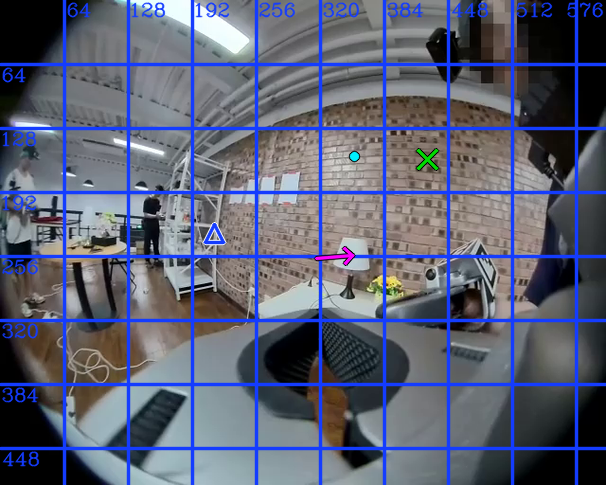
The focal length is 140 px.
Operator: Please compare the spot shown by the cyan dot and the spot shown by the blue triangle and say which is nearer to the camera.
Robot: the spot shown by the cyan dot
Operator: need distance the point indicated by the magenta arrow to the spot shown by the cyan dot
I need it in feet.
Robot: 2.5 feet
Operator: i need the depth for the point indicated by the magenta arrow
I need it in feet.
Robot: 2.5 feet
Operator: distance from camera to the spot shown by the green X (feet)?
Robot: 2.4 feet
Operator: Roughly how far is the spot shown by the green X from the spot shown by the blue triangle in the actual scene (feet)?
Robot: 8.1 feet
